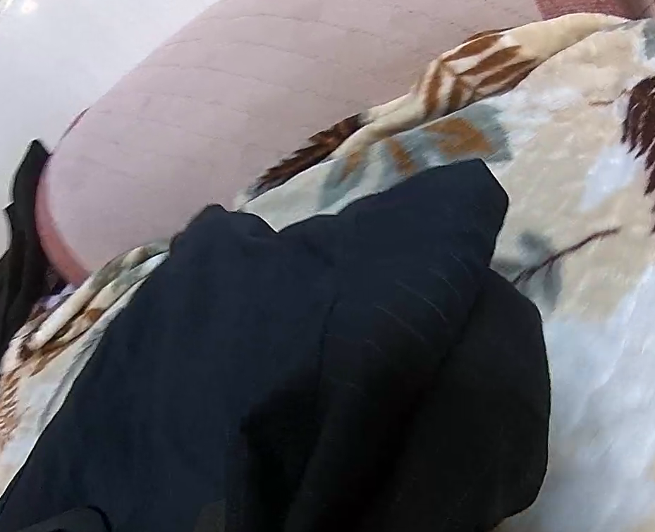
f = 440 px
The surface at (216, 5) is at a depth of 41.1 centimeters.
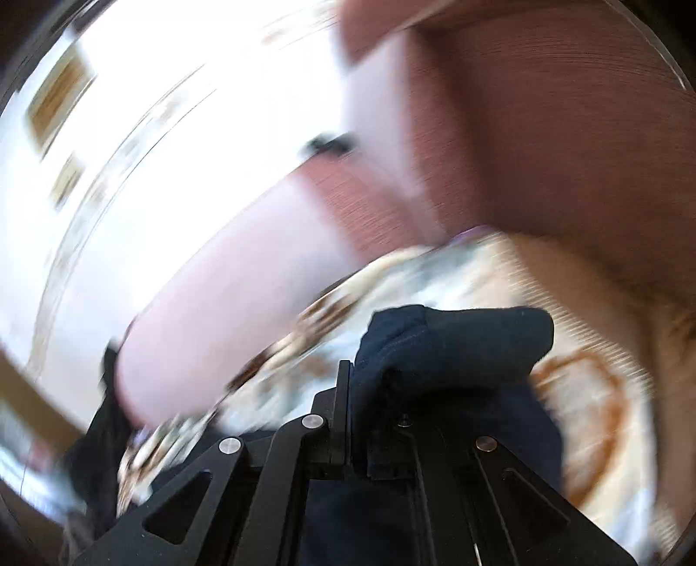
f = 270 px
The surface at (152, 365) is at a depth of 39.5 centimeters.
